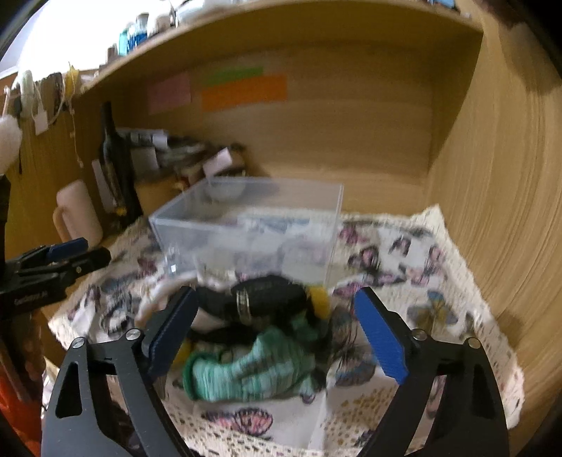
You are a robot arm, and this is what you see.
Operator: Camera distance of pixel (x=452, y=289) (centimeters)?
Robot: About 18.5 centimeters.
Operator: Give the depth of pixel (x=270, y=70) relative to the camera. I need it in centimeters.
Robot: Pixel (x=270, y=70) sits about 36.0 centimeters away.
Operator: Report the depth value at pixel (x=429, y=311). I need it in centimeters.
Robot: About 17.1 centimeters.
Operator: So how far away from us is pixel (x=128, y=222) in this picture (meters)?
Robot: Somewhere near 0.379 meters.
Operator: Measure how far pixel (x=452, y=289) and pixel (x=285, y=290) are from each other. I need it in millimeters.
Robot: approx 206 millimeters
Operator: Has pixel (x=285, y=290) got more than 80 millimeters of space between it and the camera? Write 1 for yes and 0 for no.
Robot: 1
